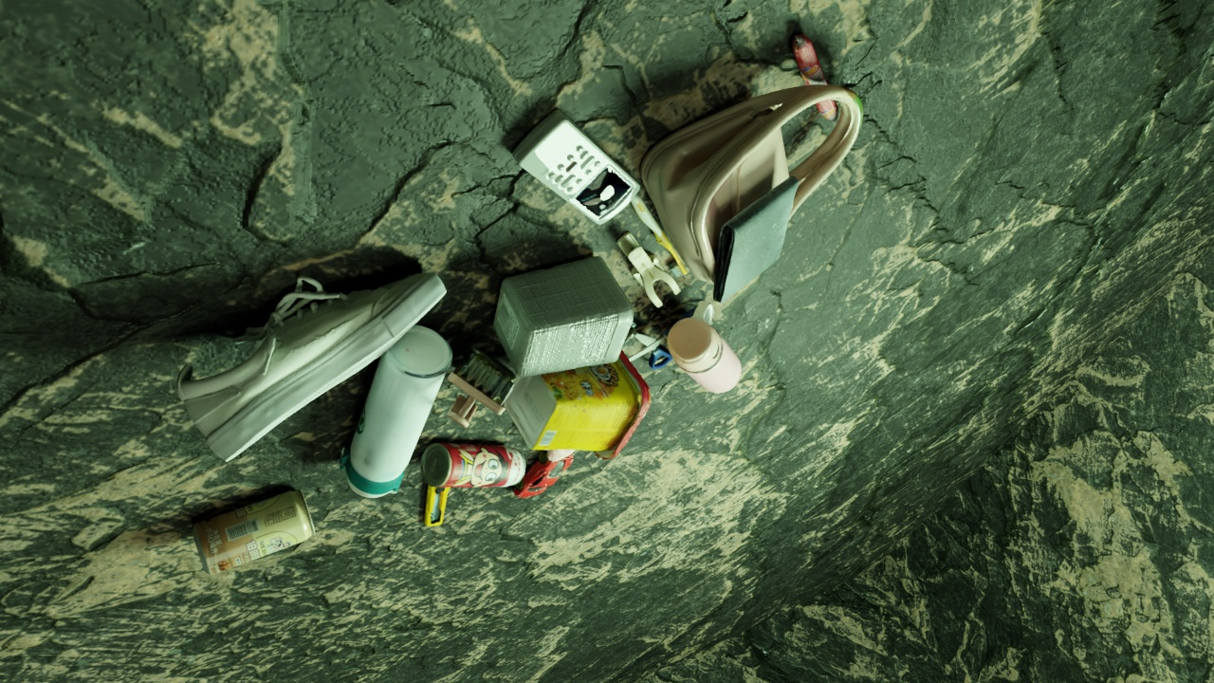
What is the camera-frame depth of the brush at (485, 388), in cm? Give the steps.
Edge pixels: (469, 357), (469, 425)
Physical size across the view ~ 7.1 cm
Size in pixels = 425 - 357 = 68 px
Focal length ~ 870 px
Distance from the camera = focal length * physical size / size in pixels = 870 * 7.1 / 68 = 90.8 cm
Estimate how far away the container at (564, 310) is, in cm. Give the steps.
Edge pixels: (496, 334), (629, 302)
Physical size across the view ~ 14.2 cm
Size in pixels = sqrt((629 - 496)**2 + (334 - 302)**2) = 137 px
Distance from the camera = focal length * physical size / size in pixels = 870 * 14.2 / 137 = 90.2 cm
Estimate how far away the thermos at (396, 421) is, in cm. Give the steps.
Edge pixels: (429, 328), (359, 494)
Physical size across the view ~ 18.9 cm
Size in pixels = sqrt((429 - 359)**2 + (494 - 328)**2) = 180 px
Distance from the camera = focal length * physical size / size in pixels = 870 * 18.9 / 180 = 91.3 cm
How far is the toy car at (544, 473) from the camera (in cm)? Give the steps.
Edge pixels: (565, 449), (522, 498)
Physical size across the view ~ 9.2 cm
Size in pixels = sqrt((565 - 522)**2 + (498 - 449)**2) = 65 px
Distance from the camera = focal length * physical size / size in pixels = 870 * 9.2 / 65 = 123.1 cm
